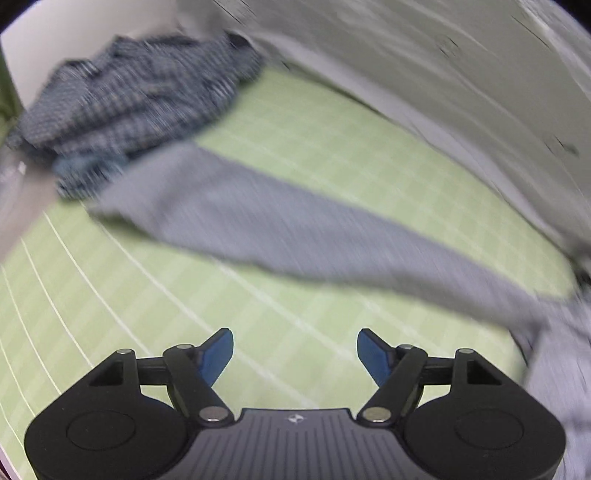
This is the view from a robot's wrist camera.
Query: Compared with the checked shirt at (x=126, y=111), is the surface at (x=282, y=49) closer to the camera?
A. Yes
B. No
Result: B
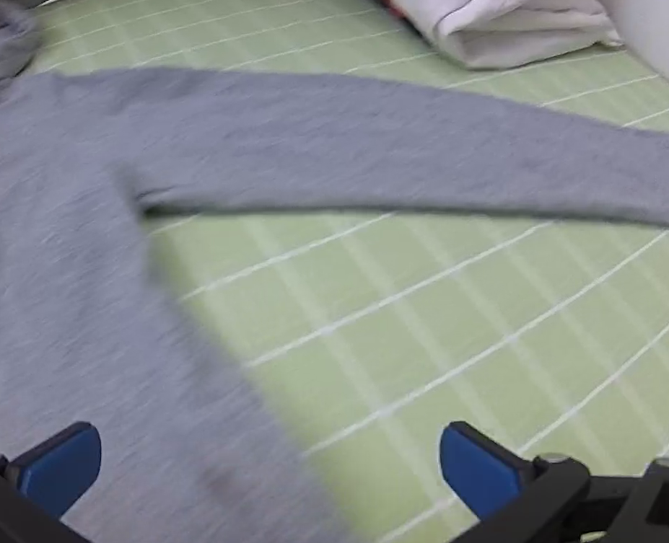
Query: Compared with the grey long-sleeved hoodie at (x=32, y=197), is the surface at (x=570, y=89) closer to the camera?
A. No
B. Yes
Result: A
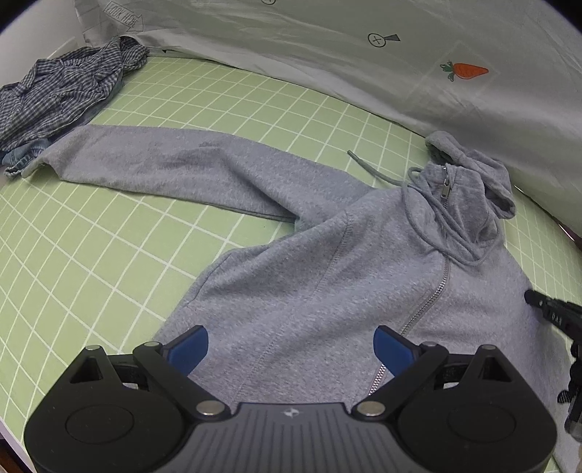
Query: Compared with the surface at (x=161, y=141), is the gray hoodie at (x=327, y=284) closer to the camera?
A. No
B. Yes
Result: B
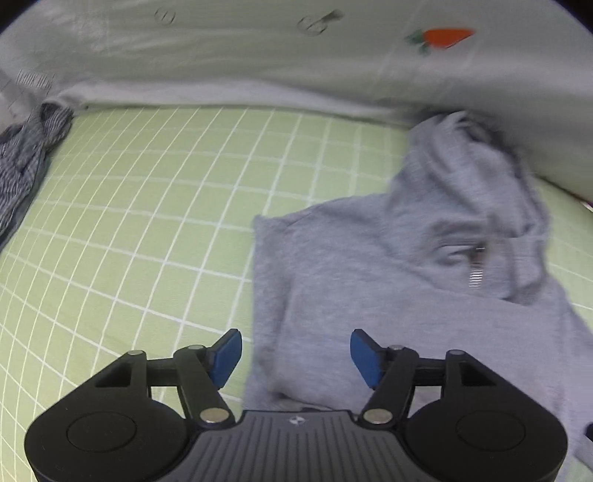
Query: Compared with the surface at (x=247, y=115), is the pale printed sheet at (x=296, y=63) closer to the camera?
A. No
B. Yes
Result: B
